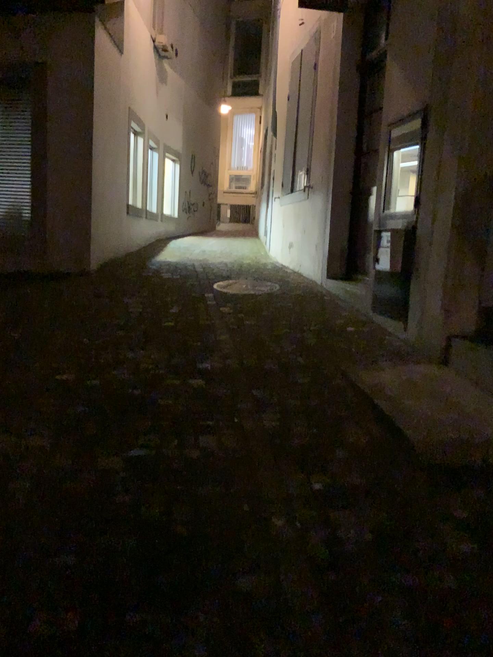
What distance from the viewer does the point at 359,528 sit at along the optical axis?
6.13ft

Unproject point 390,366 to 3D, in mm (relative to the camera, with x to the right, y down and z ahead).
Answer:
(874, 276, 3293)

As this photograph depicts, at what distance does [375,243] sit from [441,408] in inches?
82.6

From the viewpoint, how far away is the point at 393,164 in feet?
13.5

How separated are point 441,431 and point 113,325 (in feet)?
8.44

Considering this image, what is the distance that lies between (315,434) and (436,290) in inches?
59.1

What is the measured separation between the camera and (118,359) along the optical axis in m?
3.32

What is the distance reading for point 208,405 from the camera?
2721 mm

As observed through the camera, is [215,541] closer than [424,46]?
Yes

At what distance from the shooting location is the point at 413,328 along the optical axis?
3.80m

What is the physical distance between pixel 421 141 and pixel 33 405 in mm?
2935

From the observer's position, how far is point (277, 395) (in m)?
2.89

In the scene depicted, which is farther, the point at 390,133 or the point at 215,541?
the point at 390,133

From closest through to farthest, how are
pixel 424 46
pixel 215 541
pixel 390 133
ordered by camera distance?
pixel 215 541 < pixel 424 46 < pixel 390 133

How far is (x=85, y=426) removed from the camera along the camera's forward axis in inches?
94.6

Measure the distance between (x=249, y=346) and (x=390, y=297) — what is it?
4.07 ft

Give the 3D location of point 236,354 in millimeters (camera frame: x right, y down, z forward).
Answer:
(-60, 213, 3529)

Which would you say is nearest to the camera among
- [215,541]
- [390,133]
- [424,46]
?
[215,541]

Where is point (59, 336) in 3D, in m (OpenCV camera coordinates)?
(-1.28, 0.10, 3.76)

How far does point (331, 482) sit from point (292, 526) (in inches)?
12.1

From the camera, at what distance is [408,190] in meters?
3.86

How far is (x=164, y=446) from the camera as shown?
7.56 feet
